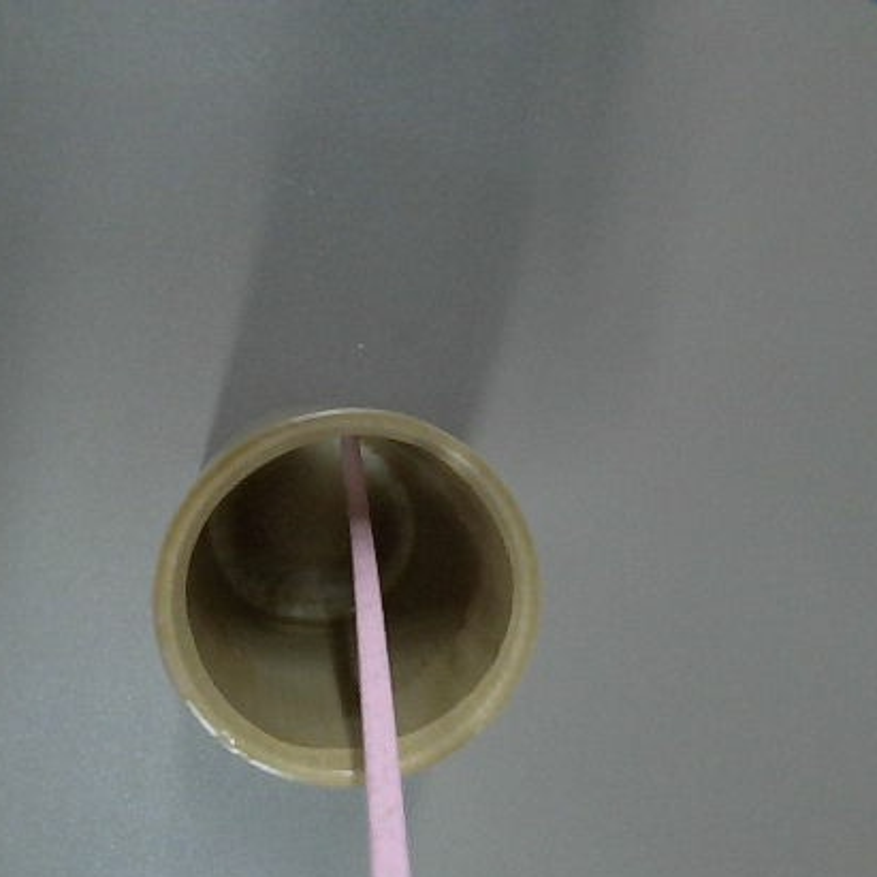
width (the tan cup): 0.09 meters
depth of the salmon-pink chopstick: 0.20 meters
